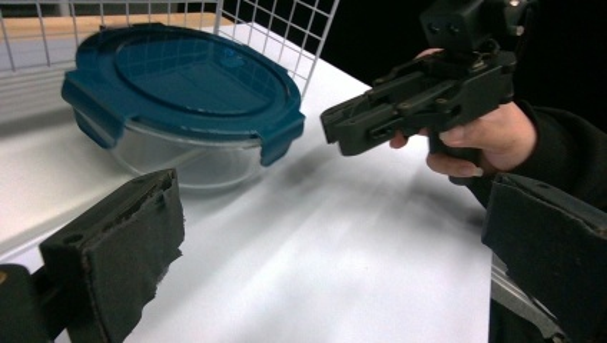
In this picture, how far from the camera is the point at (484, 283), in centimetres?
That's 27.4 centimetres.
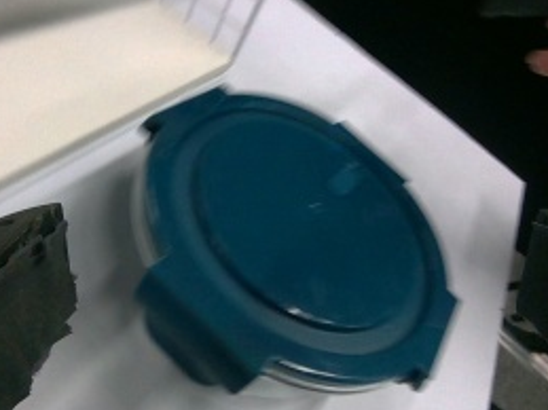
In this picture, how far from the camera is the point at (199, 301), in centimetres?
That's 14.8 centimetres.
